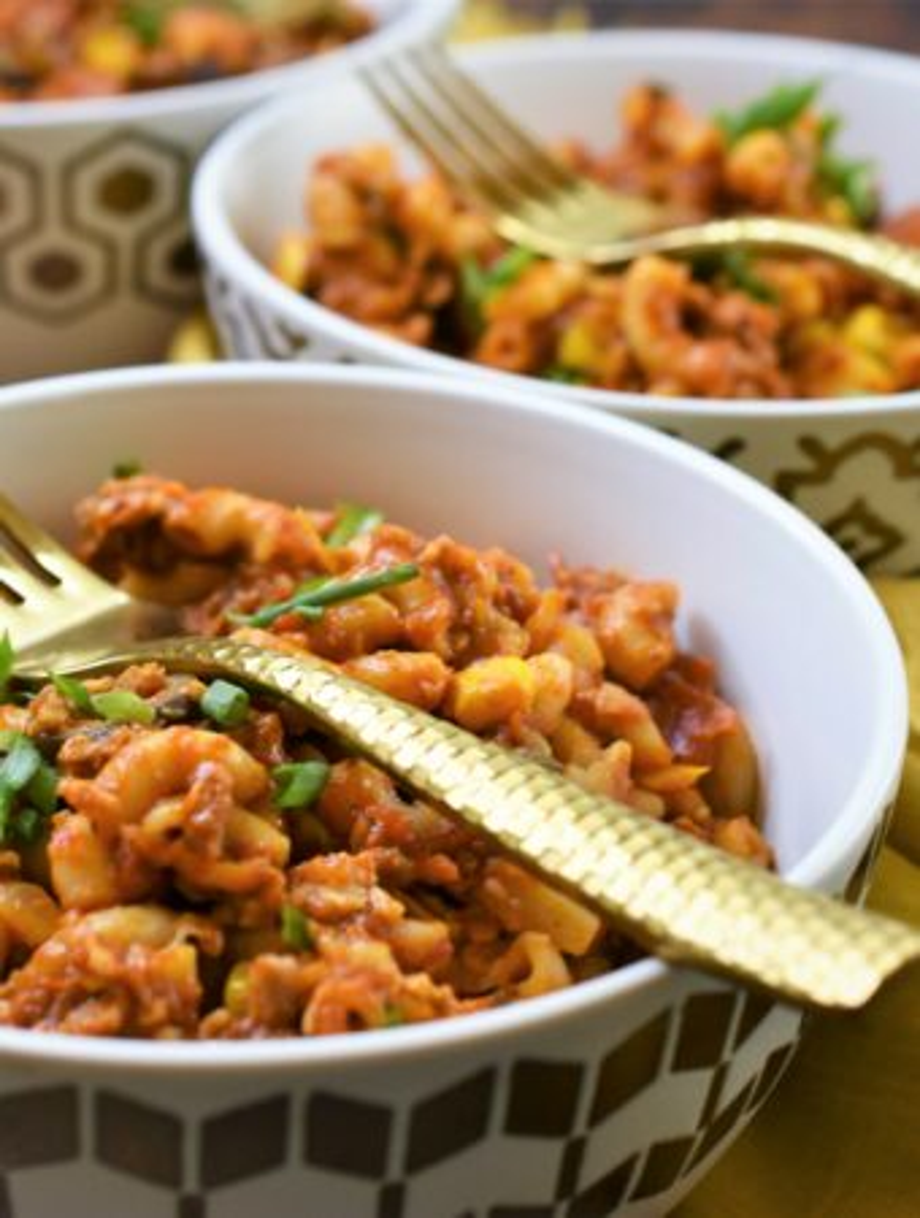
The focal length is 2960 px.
[request] Width of the corn kernel near x=491, y=691 please. Answer in inches.
[reply] 0.3 inches
[request] how big is the chopped green onion near x=331, y=594 lengthwise
Answer in inches.
[reply] 0.9 inches
[request] I need the actual distance from the fork tine near x=464, y=136 to the corn kernel near x=491, y=691, not the on-screen one. Answer in inches.
[reply] 7.1 inches
